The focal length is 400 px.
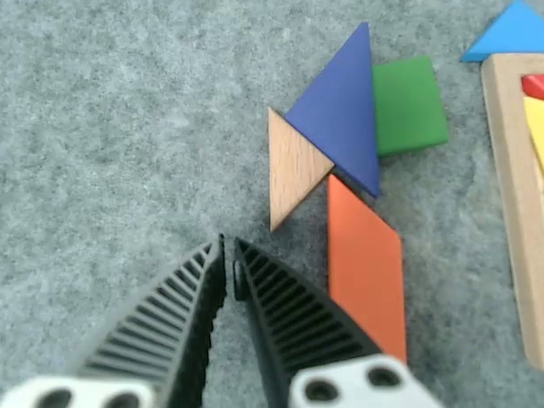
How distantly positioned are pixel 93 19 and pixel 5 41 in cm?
3.4

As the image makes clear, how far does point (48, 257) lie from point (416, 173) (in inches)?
5.19

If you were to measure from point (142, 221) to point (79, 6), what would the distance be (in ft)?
0.30

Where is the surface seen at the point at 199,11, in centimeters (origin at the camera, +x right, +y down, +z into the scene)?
(-2.9, -7.7, 16.0)

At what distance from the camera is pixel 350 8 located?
0.522ft

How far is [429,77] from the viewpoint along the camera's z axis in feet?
0.47

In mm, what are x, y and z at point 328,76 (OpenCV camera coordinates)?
(19, -43, 137)

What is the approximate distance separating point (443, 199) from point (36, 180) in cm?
14.5

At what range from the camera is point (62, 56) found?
150 millimetres

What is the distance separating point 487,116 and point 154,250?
0.434ft

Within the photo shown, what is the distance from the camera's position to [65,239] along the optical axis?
136 mm

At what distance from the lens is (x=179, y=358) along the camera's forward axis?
80 millimetres

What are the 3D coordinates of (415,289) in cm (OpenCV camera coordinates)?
(5.0, 3.0, 14.3)

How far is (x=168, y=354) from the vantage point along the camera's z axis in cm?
8.2

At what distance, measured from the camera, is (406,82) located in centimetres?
14.5

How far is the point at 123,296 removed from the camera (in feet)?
0.44

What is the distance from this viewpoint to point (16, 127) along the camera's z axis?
14.3 centimetres

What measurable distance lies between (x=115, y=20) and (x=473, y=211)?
15.1cm

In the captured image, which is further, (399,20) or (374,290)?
(399,20)
